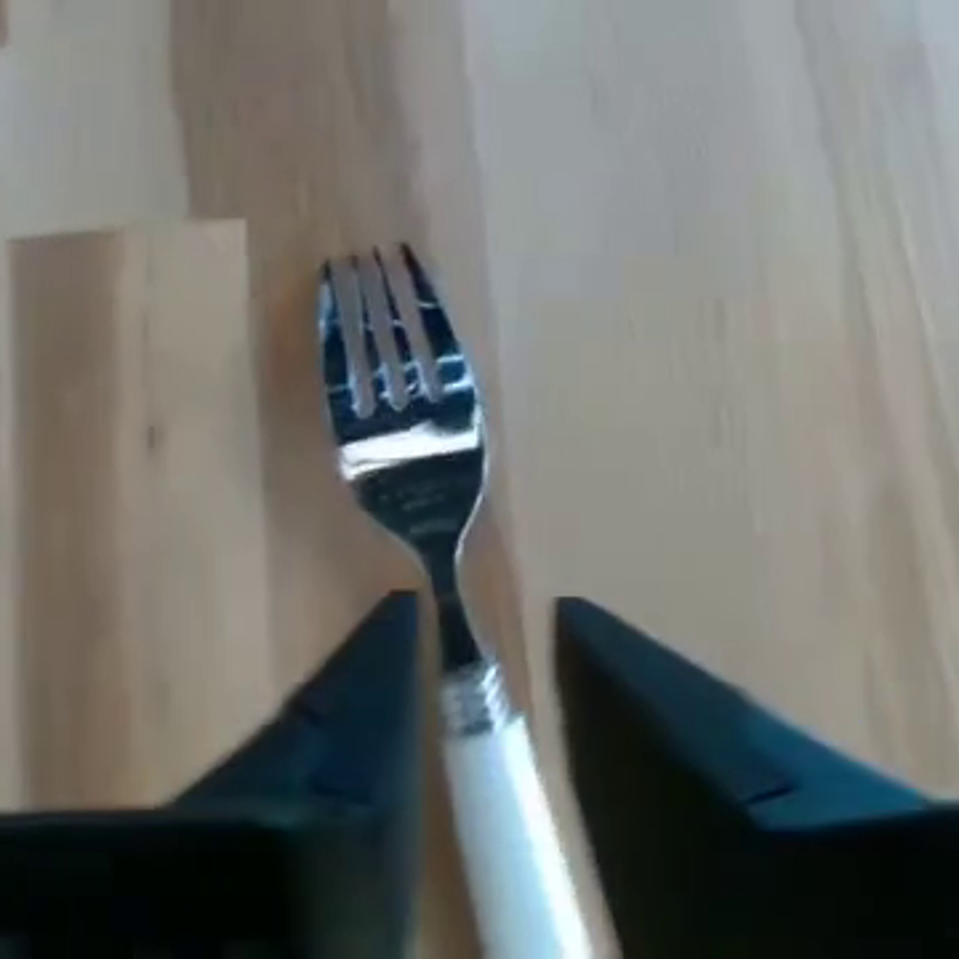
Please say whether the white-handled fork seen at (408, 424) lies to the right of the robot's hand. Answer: No.
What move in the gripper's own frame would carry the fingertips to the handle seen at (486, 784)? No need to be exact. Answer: It's 2 mm left, 32 mm down and 9 mm forward.
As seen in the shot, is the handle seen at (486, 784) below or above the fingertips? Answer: In the shot, the handle seen at (486, 784) is below the fingertips.
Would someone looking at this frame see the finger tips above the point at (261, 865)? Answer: Yes.
